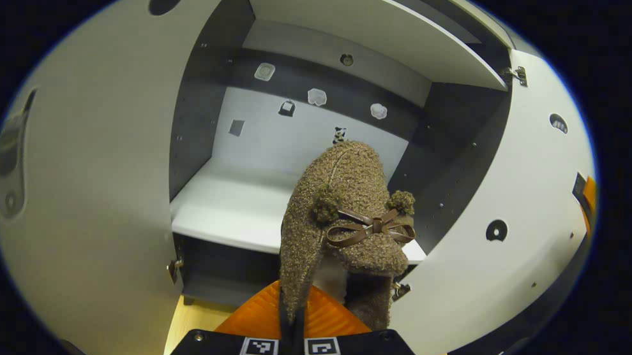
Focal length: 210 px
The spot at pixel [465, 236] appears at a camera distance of 31.8 cm.
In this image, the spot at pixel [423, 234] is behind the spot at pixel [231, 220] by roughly 12.6 cm.
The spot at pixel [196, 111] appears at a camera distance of 27.7 cm.
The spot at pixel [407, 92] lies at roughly 45.8 cm from the camera.
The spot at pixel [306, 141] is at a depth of 49.4 cm.
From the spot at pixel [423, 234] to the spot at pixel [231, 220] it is 41.9 cm.
